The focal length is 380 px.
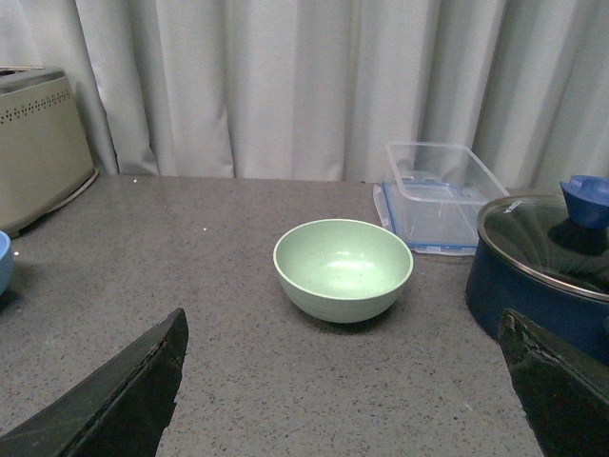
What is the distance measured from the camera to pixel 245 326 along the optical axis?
1.200 ft

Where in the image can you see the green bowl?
[343,268]

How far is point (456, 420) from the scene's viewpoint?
0.927 feet

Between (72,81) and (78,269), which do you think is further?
(72,81)

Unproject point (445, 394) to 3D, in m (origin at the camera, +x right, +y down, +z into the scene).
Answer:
(0.113, 0.130, 0.302)

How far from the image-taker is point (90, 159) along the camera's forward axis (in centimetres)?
65.8

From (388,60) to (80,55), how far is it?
1.559 ft

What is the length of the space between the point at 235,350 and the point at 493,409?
0.708ft

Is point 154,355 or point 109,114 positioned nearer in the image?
point 154,355

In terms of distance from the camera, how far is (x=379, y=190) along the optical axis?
2.035ft

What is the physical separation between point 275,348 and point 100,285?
22.3 cm

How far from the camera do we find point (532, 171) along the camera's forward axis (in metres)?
0.67

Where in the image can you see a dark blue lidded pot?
(542, 262)

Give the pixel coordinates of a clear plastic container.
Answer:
[438,195]

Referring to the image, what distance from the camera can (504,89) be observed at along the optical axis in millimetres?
610

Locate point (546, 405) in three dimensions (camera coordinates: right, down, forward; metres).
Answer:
(0.053, 0.038, 0.082)

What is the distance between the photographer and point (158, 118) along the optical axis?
64.5 cm

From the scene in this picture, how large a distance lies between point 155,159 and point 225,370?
0.49 meters

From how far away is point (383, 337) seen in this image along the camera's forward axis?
1.165 ft

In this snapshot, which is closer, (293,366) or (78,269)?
(293,366)
